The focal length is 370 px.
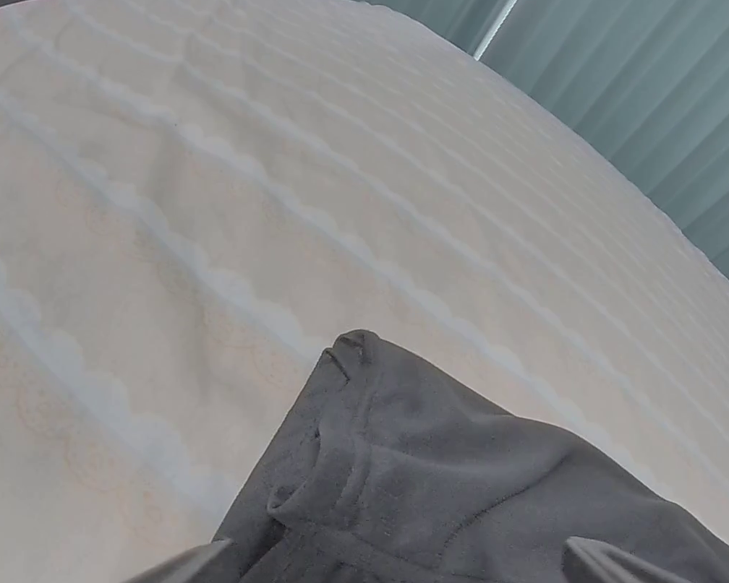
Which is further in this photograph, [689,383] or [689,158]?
[689,158]

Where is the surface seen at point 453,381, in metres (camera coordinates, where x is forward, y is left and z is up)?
(0.176, -0.044, -0.043)

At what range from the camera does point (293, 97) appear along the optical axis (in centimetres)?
33.5

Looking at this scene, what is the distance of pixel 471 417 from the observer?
0.524 ft

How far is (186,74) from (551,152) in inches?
23.51

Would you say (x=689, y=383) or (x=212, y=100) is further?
(x=689, y=383)

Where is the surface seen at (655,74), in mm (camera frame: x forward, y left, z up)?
(1026, -979, 816)

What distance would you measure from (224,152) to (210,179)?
0.033 meters

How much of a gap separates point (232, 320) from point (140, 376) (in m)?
0.046

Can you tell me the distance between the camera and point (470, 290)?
247 mm

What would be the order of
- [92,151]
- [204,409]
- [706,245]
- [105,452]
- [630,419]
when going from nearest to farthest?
[105,452]
[204,409]
[92,151]
[630,419]
[706,245]

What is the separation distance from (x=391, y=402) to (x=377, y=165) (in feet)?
0.701

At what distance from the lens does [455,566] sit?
11.5cm

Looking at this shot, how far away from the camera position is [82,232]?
16.1cm

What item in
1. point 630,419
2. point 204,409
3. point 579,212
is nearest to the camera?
point 204,409

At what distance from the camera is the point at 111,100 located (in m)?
0.240

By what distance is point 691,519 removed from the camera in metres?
0.160

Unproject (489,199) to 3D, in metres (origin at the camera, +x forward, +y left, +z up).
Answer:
(0.358, -0.120, 0.093)

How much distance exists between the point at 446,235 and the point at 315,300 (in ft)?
0.438

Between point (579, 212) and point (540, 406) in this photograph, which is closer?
point (540, 406)

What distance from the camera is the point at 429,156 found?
36.4cm

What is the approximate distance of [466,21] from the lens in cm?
124.2

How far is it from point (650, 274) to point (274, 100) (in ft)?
1.789
